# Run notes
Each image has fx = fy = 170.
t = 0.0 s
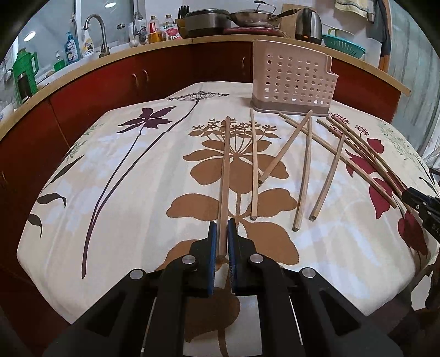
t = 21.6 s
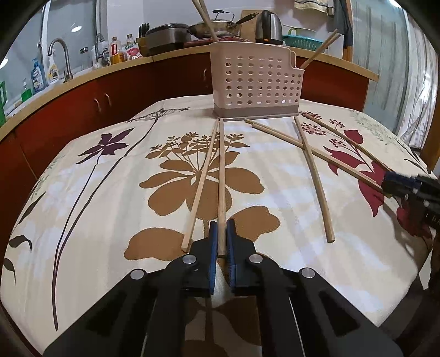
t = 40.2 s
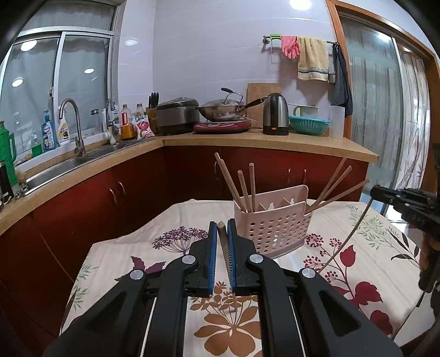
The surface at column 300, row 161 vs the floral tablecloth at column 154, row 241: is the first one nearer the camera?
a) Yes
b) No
b) No
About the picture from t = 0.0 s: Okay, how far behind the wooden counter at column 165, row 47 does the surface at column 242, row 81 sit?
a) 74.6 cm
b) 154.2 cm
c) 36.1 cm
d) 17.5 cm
d) 17.5 cm
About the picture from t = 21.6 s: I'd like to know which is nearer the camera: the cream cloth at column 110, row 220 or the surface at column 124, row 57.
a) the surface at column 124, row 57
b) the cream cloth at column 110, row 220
b) the cream cloth at column 110, row 220
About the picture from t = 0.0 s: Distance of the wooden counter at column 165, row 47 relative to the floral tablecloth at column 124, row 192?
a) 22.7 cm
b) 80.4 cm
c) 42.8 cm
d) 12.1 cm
b) 80.4 cm
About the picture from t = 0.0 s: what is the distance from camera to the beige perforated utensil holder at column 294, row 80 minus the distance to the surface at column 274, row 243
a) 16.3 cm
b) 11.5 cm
b) 11.5 cm
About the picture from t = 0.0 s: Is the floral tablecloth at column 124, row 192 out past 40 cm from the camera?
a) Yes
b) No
b) No
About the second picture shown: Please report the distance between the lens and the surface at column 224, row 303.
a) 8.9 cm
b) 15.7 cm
a) 8.9 cm
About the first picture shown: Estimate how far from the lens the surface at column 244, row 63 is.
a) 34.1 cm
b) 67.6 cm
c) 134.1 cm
b) 67.6 cm
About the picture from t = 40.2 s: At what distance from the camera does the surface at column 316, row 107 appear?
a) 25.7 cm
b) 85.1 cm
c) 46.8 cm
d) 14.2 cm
b) 85.1 cm
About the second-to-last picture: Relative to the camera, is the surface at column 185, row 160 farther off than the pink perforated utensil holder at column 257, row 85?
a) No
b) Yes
a) No
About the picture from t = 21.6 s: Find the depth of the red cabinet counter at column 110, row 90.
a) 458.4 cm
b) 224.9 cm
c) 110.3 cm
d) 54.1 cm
d) 54.1 cm
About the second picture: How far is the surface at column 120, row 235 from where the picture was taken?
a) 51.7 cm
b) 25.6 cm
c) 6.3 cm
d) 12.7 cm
d) 12.7 cm
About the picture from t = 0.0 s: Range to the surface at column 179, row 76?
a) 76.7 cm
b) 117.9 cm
a) 76.7 cm
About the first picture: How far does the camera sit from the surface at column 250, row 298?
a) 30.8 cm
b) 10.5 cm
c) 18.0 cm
b) 10.5 cm
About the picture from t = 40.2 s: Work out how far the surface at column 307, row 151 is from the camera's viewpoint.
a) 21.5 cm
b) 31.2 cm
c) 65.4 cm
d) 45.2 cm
c) 65.4 cm
